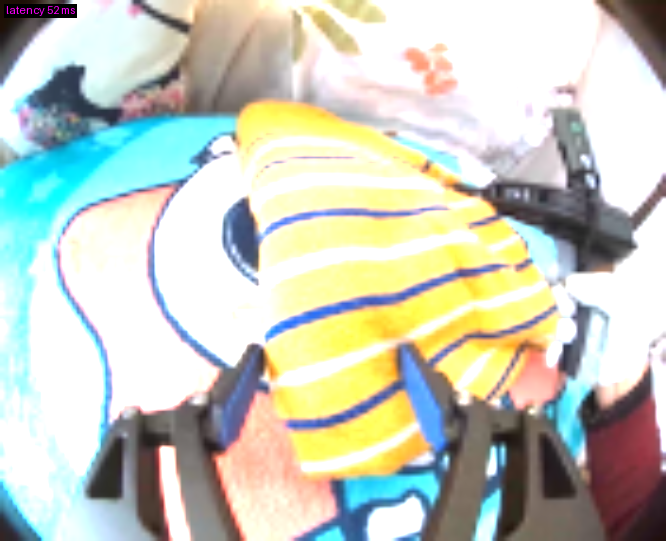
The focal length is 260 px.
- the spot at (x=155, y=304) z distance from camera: 13 centimeters
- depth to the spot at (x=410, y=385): 9 centimeters
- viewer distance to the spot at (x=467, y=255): 13 centimeters
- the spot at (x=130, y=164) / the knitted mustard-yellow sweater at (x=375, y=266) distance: 25 centimeters
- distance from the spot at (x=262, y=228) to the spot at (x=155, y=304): 8 centimeters
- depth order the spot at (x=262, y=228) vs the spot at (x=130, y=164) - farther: The spot at (x=130, y=164)
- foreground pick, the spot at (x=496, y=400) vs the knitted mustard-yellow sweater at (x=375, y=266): The knitted mustard-yellow sweater at (x=375, y=266)
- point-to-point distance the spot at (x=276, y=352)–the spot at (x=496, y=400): 18 centimeters
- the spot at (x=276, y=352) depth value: 10 centimeters
